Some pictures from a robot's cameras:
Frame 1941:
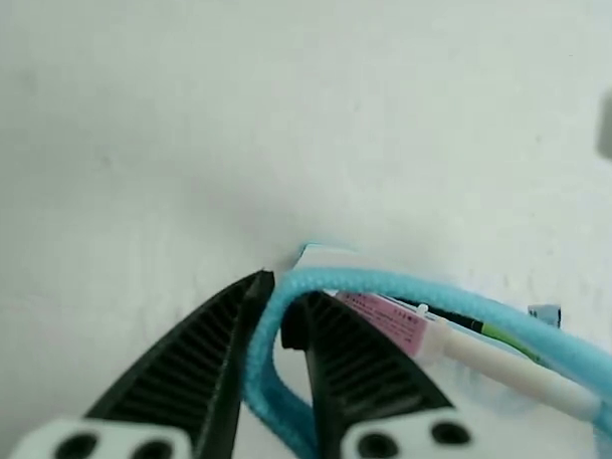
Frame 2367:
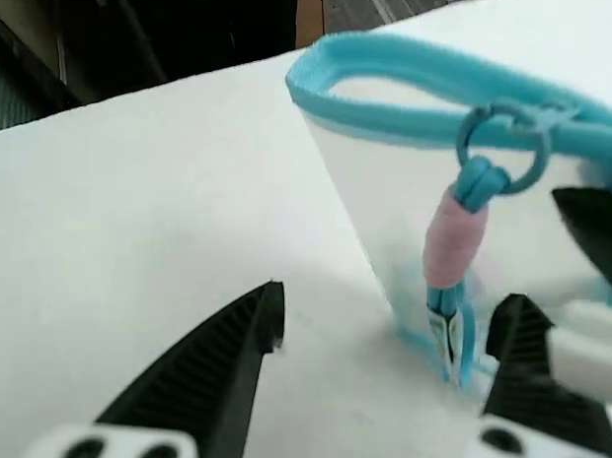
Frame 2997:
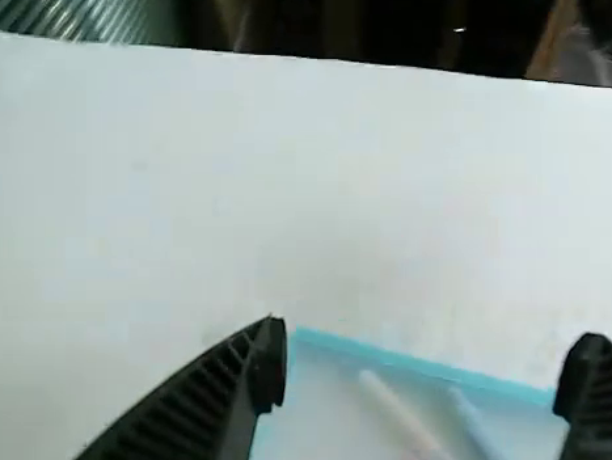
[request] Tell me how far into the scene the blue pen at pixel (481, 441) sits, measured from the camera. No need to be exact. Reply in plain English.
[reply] It's about 13 inches away.
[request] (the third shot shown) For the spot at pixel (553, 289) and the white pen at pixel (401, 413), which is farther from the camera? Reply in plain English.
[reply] The spot at pixel (553, 289) is further.
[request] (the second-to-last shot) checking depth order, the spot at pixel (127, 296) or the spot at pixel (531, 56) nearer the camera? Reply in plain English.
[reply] The spot at pixel (127, 296) is in front.
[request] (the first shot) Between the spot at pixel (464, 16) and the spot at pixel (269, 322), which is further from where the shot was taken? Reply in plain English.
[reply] The spot at pixel (464, 16) lies farther out.
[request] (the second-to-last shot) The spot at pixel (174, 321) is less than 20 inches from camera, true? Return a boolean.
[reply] True
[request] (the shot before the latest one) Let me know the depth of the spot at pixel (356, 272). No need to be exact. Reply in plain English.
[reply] Its depth is about 13 inches.
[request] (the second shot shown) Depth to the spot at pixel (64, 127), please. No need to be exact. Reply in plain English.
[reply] Maybe 15 inches.
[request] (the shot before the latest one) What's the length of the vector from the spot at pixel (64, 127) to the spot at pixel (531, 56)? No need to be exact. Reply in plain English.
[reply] Just about 17 inches.
